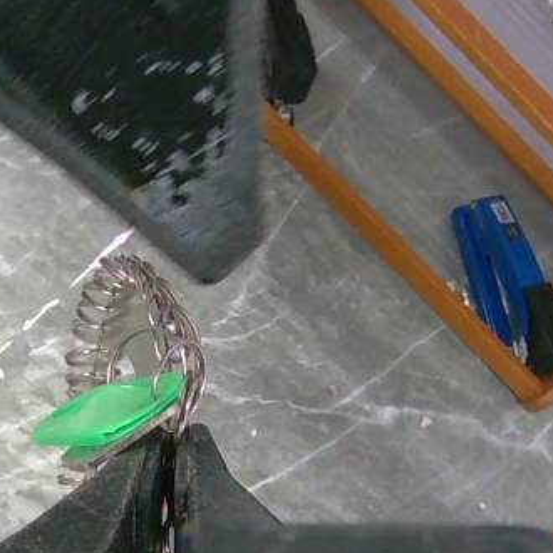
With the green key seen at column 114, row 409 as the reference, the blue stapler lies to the right in the picture.
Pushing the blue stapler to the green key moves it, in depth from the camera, closer
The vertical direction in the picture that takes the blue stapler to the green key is down.
